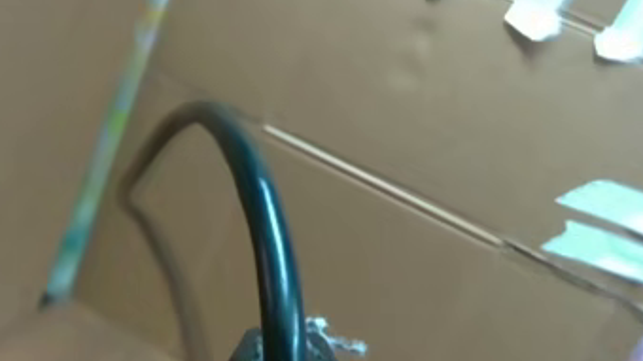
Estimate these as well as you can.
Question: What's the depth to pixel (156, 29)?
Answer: The distance between the lens and pixel (156, 29) is 92.8 cm.

